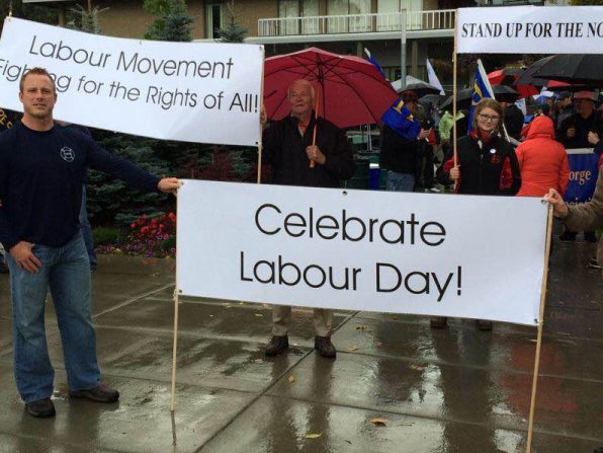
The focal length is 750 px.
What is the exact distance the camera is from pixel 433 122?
1369 centimetres

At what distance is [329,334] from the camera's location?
5.74 m

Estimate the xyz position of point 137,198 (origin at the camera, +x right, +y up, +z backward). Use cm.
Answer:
(-238, 41, -1089)

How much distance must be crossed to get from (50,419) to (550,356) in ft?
12.0

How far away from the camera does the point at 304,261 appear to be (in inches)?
176

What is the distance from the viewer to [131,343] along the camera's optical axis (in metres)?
6.06

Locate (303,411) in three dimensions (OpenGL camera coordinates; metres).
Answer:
(0.01, -1.15, -4.68)

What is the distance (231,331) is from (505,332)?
2319 millimetres

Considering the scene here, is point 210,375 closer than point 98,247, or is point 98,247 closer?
point 210,375

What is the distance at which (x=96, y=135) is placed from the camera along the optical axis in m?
11.1

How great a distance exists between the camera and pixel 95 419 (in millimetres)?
4564

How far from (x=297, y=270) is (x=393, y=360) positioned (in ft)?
5.10

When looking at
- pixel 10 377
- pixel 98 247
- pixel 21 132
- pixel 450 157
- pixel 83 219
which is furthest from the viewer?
pixel 98 247

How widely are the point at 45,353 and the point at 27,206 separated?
929 mm

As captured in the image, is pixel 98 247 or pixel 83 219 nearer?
pixel 83 219

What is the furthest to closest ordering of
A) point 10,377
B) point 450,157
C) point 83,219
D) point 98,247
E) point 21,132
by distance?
1. point 98,247
2. point 83,219
3. point 450,157
4. point 10,377
5. point 21,132

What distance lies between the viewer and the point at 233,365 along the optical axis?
5.51 m

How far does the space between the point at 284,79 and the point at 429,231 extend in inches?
103

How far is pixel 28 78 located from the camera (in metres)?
4.37

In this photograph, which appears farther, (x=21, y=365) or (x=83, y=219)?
(x=83, y=219)

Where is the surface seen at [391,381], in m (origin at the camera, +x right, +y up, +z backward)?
(0.62, -1.07, -5.21)

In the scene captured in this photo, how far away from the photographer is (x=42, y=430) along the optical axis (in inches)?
173

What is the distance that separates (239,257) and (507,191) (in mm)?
3030
